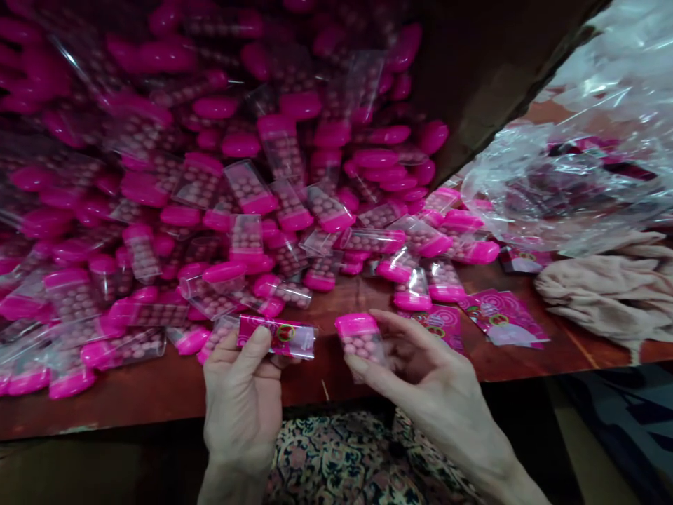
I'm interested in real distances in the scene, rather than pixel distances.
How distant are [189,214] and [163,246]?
2.04 inches

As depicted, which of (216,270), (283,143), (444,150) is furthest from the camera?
(444,150)

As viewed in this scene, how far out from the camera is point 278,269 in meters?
0.272

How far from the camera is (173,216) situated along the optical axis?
190 millimetres

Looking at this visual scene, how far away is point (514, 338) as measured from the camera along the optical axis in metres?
0.285

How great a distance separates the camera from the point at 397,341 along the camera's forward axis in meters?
0.227

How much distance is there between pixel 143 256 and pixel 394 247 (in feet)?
0.879

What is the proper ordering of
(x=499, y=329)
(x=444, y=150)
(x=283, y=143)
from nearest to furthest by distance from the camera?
(x=283, y=143)
(x=444, y=150)
(x=499, y=329)

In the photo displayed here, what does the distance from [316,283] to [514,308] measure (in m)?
0.226

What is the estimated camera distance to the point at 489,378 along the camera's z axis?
0.262 metres

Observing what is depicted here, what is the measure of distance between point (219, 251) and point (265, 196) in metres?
0.103

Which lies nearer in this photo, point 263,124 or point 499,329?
point 263,124

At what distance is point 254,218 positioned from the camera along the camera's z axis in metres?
0.206

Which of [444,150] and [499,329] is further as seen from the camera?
[499,329]

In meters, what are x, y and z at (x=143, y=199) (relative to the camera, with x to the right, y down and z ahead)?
(-0.177, -0.066, 0.169)

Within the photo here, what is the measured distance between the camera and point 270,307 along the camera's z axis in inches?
9.50

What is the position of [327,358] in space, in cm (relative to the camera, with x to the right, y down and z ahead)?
(-1.1, 15.3, 24.6)

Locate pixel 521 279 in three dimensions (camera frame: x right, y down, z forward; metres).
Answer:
(0.221, 0.044, 0.334)

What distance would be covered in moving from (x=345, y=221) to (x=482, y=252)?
0.164m

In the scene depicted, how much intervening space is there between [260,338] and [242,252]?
0.106m

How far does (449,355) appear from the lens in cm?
18.4

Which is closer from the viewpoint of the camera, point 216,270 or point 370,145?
point 216,270

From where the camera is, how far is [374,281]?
298 millimetres
